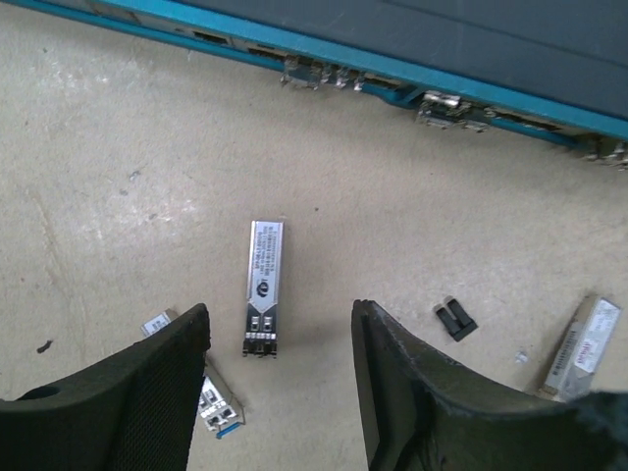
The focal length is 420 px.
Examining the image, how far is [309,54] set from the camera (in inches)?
5.23

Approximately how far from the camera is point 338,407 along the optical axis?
19.1 centimetres

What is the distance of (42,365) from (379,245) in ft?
0.517

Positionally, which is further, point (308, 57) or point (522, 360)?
point (522, 360)

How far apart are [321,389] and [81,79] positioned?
166 mm

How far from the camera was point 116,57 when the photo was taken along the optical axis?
16.8cm

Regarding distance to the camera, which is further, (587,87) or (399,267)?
(399,267)

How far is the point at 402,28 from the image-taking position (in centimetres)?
13.2

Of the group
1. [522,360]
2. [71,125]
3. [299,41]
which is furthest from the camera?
[522,360]

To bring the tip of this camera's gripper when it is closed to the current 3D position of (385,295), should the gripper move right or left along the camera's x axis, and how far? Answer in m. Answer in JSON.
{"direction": "right", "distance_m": 0.041}

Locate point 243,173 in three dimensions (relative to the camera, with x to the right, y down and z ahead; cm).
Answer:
(-2.9, -2.6, 17.7)

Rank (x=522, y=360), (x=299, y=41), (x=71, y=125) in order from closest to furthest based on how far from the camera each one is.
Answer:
(x=299, y=41), (x=71, y=125), (x=522, y=360)

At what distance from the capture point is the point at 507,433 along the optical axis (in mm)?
48

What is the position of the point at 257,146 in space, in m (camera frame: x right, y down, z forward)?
(-0.024, -0.037, 0.176)

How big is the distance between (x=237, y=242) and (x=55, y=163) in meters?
0.082

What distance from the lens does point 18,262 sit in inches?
6.96

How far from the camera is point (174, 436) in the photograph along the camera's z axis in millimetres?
104

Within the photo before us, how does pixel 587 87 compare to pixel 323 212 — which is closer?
pixel 587 87

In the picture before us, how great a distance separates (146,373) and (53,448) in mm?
33

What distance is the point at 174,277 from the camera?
181mm

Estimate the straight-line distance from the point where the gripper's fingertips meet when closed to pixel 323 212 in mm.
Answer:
50

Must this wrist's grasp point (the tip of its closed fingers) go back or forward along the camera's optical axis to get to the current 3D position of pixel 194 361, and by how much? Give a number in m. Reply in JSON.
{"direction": "back", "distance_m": 0.024}

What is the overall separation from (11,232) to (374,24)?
6.55 inches

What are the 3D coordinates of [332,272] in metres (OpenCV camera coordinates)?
(0.008, 0.016, 0.183)

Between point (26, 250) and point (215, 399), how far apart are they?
10.2 centimetres

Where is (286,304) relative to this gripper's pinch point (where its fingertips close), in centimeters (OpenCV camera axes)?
(-0.3, 0.5, 3.6)

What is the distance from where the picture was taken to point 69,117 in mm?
170
